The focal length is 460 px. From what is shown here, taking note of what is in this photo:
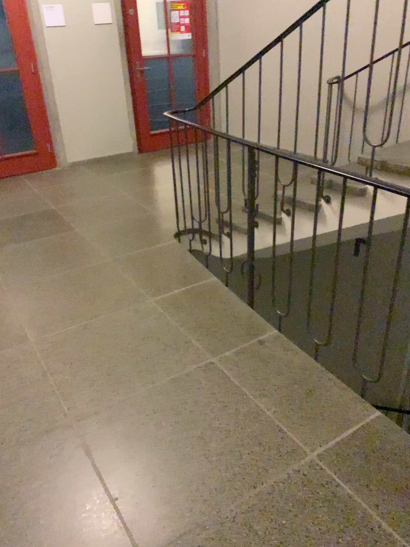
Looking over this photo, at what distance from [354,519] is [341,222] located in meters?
1.51

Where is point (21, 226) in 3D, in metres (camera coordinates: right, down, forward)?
(-1.55, -0.35, 3.88)

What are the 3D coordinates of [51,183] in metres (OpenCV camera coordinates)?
(-1.65, -0.91, 4.94)

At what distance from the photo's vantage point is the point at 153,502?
5.04 feet

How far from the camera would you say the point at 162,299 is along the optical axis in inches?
107

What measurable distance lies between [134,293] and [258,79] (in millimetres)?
1496

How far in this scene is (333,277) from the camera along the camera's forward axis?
2.06 meters

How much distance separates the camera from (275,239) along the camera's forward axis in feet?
8.69

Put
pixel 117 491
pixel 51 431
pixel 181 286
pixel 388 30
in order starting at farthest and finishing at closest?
pixel 388 30 → pixel 181 286 → pixel 51 431 → pixel 117 491

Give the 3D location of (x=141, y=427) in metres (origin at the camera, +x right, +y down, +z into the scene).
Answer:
(-0.25, 0.64, 1.83)

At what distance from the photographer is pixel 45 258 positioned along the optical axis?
129 inches

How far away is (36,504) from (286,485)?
2.80 feet

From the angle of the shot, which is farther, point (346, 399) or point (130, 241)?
point (130, 241)

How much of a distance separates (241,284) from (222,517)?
152 centimetres

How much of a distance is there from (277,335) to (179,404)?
646 millimetres

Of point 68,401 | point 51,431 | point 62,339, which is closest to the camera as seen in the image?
point 51,431

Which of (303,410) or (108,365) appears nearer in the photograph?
(303,410)

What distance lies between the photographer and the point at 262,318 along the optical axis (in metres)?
2.42

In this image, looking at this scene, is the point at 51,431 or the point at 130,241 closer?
the point at 51,431

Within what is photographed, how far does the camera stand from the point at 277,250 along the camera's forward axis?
2496 mm

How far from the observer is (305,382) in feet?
6.61

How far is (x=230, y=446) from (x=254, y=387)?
1.14 ft

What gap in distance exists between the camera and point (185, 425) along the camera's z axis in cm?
183
